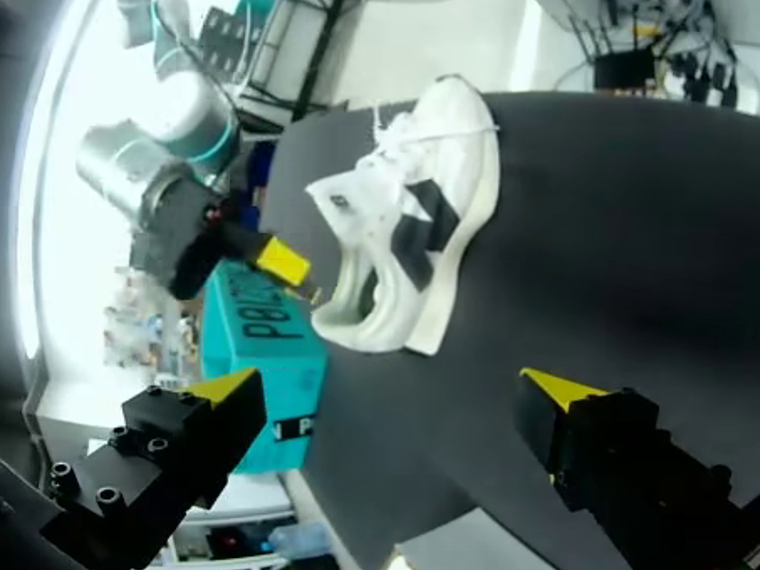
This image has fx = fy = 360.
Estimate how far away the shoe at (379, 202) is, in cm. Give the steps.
Actual size ≈ 14.8 cm
Endpoints: (321, 179), (470, 239)
Size in the image = sqrt((470 - 321)^2 + (239 - 179)^2) = 161 px
Depth = focal length * actual size / size in the image = 360 * 14.8 / 161 = 33.1 cm
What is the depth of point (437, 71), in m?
1.672
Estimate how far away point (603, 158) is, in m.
0.237
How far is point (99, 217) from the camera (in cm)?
233.0
